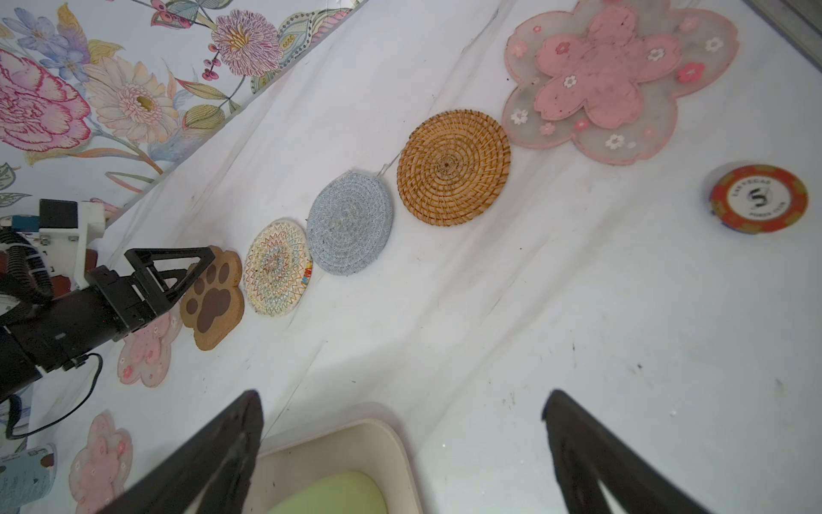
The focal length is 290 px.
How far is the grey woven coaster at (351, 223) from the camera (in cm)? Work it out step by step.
Actual size: about 10.6 cm
Edge pixels: (337, 275), (362, 171)
Size in the image = sqrt((362 - 337)^2 + (275 - 171)^2) = 107 px
Distance from the camera = focal length * actual size / size in the image = 290 * 10.6 / 107 = 28.7 cm
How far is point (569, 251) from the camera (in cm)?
21.8
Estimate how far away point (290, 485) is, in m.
0.277
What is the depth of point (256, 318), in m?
0.343
